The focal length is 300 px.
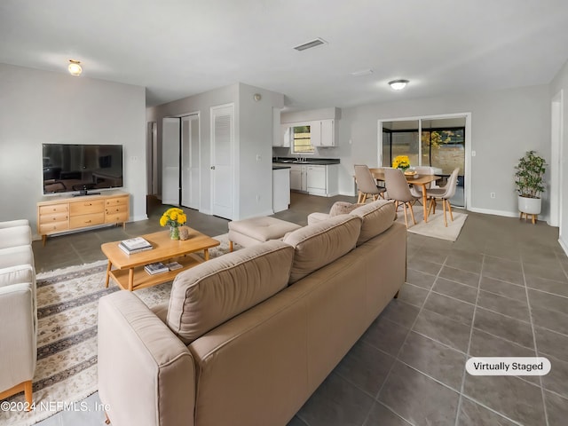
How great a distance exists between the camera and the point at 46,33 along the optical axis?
3.06 m

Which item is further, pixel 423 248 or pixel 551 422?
pixel 423 248

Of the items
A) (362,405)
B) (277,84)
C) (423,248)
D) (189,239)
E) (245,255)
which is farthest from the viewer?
(277,84)

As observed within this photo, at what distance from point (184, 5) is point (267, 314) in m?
2.66

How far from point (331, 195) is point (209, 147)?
3681mm

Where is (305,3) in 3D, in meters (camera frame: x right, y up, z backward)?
(0.18, 1.74, -2.49)

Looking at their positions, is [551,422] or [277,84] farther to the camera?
[277,84]

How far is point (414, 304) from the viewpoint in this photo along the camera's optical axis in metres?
2.43

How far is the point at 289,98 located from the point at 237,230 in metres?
4.15

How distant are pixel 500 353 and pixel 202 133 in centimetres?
572

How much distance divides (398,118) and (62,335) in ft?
23.6

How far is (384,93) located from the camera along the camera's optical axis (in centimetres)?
612

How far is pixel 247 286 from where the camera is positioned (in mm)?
1108

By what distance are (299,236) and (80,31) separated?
329 cm

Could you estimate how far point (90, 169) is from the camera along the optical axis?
4699 millimetres

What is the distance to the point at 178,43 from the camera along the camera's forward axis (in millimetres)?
3348

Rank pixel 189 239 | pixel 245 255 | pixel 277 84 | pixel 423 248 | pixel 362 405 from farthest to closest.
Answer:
pixel 277 84, pixel 423 248, pixel 189 239, pixel 362 405, pixel 245 255

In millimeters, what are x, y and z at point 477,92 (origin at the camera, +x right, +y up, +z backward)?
(3788, 2360, -5863)

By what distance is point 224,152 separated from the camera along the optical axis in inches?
217

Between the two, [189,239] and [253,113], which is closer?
[189,239]

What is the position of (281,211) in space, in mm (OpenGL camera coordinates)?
(-46, 27, -6137)

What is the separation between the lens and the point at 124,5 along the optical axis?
2521 mm

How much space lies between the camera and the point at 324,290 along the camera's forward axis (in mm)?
1389
